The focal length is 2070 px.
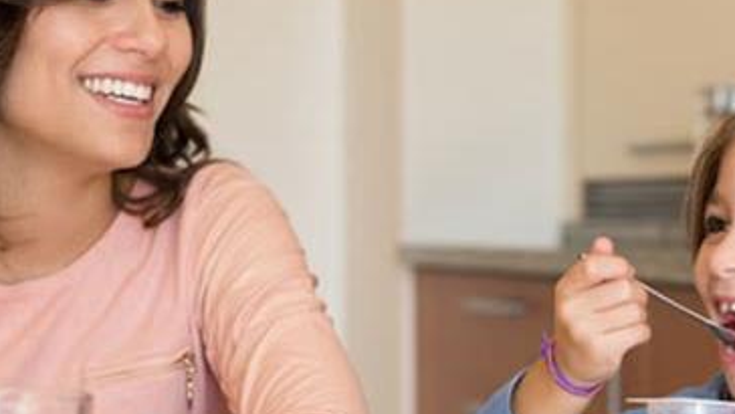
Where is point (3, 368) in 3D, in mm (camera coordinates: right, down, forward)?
(-318, 141, 1805)

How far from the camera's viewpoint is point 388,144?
4.32 m

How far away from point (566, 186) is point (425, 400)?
1.76 feet

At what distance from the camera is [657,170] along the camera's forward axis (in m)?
4.04

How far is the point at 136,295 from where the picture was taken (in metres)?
1.84

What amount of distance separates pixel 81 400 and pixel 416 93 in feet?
10.9

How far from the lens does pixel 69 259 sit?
1.88 meters

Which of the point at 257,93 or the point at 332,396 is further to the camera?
the point at 257,93

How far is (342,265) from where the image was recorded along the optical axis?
4.49m

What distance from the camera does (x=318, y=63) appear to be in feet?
14.6

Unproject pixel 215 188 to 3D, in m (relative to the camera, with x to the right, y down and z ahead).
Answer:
(-0.14, -0.02, 1.91)

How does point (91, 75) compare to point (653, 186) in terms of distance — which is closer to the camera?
point (91, 75)

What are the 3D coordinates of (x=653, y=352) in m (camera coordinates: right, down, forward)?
(0.46, 0.23, 3.29)

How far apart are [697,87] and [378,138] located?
2.43 ft

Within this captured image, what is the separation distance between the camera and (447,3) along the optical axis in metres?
4.25

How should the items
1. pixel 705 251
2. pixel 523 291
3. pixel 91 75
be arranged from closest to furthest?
pixel 705 251 < pixel 91 75 < pixel 523 291

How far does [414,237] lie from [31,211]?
8.03 ft

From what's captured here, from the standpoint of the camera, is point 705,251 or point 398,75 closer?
point 705,251

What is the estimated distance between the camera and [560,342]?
57.4 inches

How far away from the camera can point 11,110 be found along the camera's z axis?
188 cm

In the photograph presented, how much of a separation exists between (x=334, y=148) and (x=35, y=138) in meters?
2.60

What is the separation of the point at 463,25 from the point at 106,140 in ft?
8.23

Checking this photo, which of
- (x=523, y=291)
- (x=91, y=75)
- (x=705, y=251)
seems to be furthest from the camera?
(x=523, y=291)
